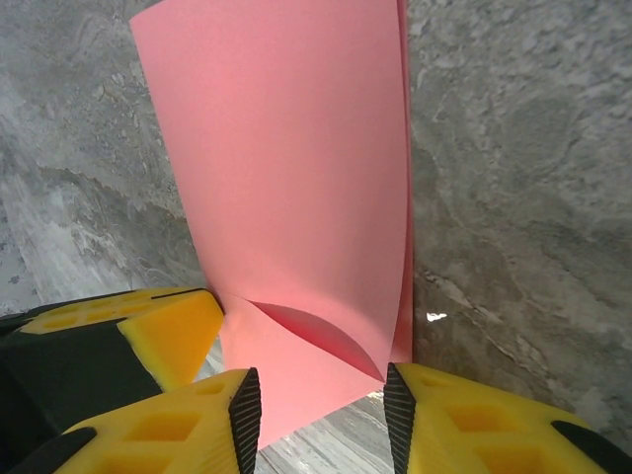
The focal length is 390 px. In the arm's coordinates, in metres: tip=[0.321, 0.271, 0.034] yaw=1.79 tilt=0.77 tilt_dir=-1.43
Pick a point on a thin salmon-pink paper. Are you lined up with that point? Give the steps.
Thin salmon-pink paper: at (279, 96)
Where the gripper would land if it went straight down: (367, 348)
Offset right in the image ~ -0.028 m
Offset up in the image ~ 0.065 m
Image right, in the arm's axes = (cos(yaw), sin(yaw)) = (cos(1.79), sin(1.79)) = (-0.217, 0.976)
Image up, in the arm's axes = (-sin(yaw), cos(yaw)) = (-0.976, -0.217)
Move = offset right * image right + offset up * image up = -0.028 * (-0.217, 0.976) + 0.065 * (-0.976, -0.217) = (-0.057, -0.041) m
Target = tip + move = (0.321, 0.271) + (-0.057, -0.041) = (0.264, 0.230) m
Distance to move = sqrt((-0.057)**2 + (-0.041)**2) = 0.070 m
Lined up (within 0.02 m)? 0.070 >= 0.02, so no
